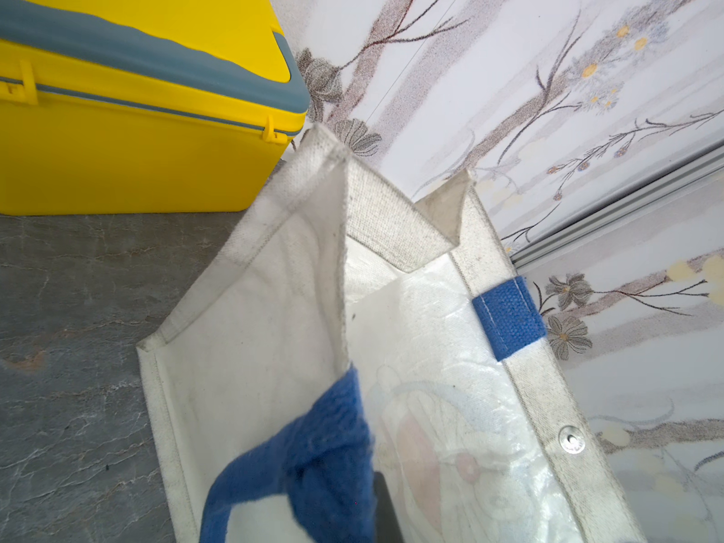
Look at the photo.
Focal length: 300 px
(1) Please identify which of the spot at (650, 249) and the spot at (29, 462) is nearest the camera.
[A] the spot at (650, 249) [B] the spot at (29, 462)
Solution: B
(2) How far does the spot at (174, 254) lie from the point of view of this shot?
[A] 262 millimeters [B] 549 millimeters
Solution: A
(3) Between the spot at (545, 466) and the spot at (179, 195), which is at greater depth?
[A] the spot at (545, 466) [B] the spot at (179, 195)
Solution: B
(4) What's the distance to the spot at (391, 142) from the camera position?
[A] 808 millimeters [B] 497 millimeters [C] 306 millimeters
Solution: B
(5) Find the depth of the spot at (664, 363).
[A] 1272 millimeters [B] 404 millimeters [C] 592 millimeters [D] 868 millimeters
Solution: C
(6) How long would a straight line from the spot at (179, 195) to the spot at (174, 254) be?
[A] 47 millimeters [B] 95 millimeters
Solution: A
(7) How far is the spot at (545, 466) from the spot at (29, 462)?
[A] 312 millimeters [B] 157 millimeters
Solution: A
